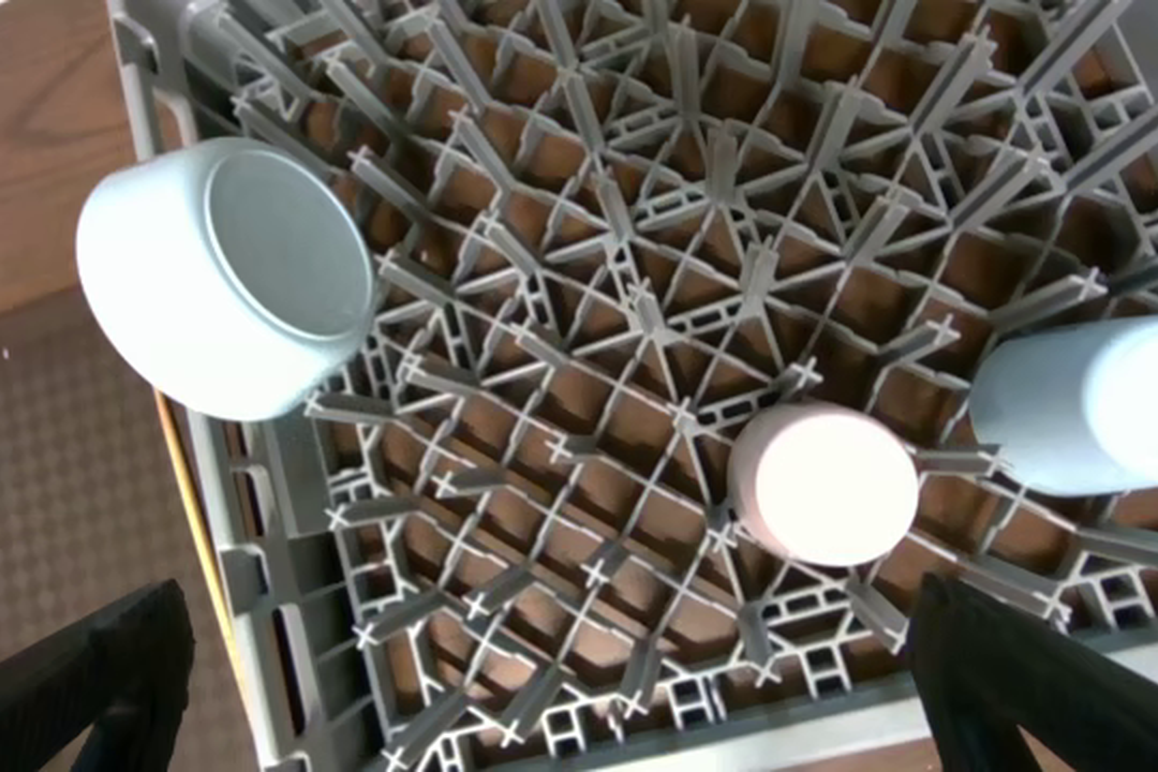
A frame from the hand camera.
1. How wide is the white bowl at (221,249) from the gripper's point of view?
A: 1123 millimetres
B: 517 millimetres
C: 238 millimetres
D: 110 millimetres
D
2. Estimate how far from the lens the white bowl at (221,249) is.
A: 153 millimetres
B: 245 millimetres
B
